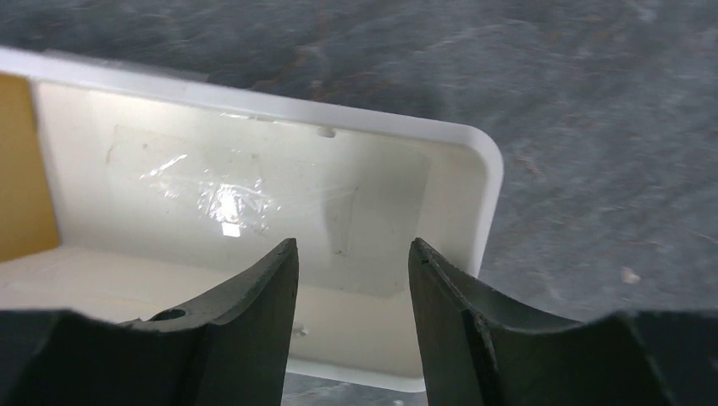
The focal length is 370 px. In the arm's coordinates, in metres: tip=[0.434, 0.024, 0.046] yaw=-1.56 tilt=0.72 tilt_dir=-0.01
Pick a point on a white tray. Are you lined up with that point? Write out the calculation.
White tray: pixel (201, 169)
Where the gripper would land if lowered vertically: (352, 226)
Gap right in the picture ~ -0.074 m
Gap up in the picture ~ 0.028 m
Picture right, in the arm's axes = (cos(yaw), sin(yaw)) = (cos(-1.56), sin(-1.56)) = (0.011, -1.000)
Picture up, in the arm's axes = (-sin(yaw), cos(yaw)) = (1.000, 0.011)
Move = gap right * picture right + gap up * picture up = -0.074 * (0.011, -1.000) + 0.028 * (1.000, 0.011) = (0.027, 0.074) m
Goal = tip + move = (0.434, 0.024) + (0.027, 0.074) = (0.461, 0.098) m
Distance to move = sqrt(0.027**2 + 0.074**2) = 0.079 m
Lined up (within 0.02 m)? 0.079 >= 0.02, so no
